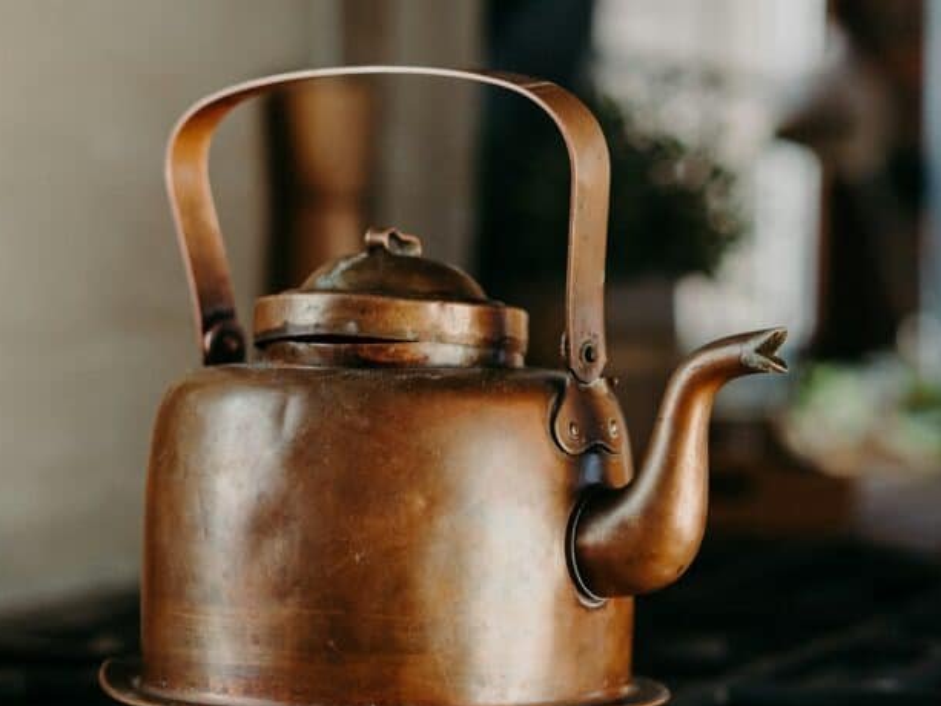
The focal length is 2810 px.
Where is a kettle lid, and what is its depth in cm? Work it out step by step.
Location: (389, 312)
Endpoints: (257, 309), (527, 321)
Span in the image = sqrt((527 - 257)**2 + (321 - 309)**2) = 270 px
True span ~ 10.1 cm
Depth = focal length * true span / span in the image = 2810 * 10.1 / 270 = 105.1 cm
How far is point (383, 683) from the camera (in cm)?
100.5
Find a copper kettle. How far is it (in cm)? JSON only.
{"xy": [402, 513], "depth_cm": 100.7}
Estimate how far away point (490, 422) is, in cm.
102.4
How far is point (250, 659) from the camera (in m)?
1.01
